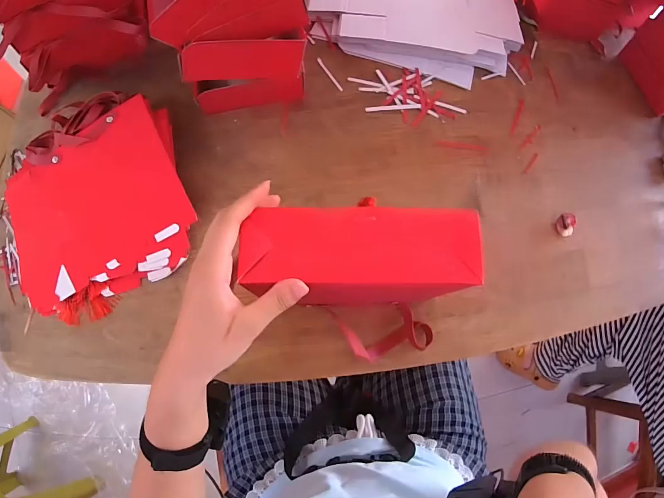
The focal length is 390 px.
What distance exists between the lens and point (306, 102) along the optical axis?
1.454ft

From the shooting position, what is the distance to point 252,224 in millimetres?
272

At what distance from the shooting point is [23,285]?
36.6 cm

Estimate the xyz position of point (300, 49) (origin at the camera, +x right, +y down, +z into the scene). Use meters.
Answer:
(-0.031, -0.208, 0.363)

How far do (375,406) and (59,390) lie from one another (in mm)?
1108

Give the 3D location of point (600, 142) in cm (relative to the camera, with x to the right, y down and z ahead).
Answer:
(39.2, -15.8, 44.7)

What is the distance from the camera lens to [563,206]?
1.381 feet

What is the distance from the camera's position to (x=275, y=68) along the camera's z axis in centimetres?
36.7

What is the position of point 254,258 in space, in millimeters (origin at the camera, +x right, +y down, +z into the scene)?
(-54, 7, 267)

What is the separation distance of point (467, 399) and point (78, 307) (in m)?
0.567

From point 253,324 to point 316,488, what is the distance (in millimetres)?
208

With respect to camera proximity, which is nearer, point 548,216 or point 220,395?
point 220,395

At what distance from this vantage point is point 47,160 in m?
0.360

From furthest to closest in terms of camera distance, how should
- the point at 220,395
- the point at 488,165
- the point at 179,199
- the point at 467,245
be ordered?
the point at 488,165 > the point at 179,199 > the point at 220,395 > the point at 467,245

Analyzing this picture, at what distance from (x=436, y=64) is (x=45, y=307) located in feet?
1.938

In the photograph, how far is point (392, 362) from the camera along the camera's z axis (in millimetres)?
371

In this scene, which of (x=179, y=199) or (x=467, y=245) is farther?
(x=179, y=199)

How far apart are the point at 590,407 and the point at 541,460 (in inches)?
43.08

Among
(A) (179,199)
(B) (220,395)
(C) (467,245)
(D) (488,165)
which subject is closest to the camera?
(C) (467,245)

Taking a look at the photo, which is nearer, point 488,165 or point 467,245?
point 467,245

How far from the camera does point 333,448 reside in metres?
0.453

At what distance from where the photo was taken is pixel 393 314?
1.277 ft

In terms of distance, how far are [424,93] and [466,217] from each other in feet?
0.783
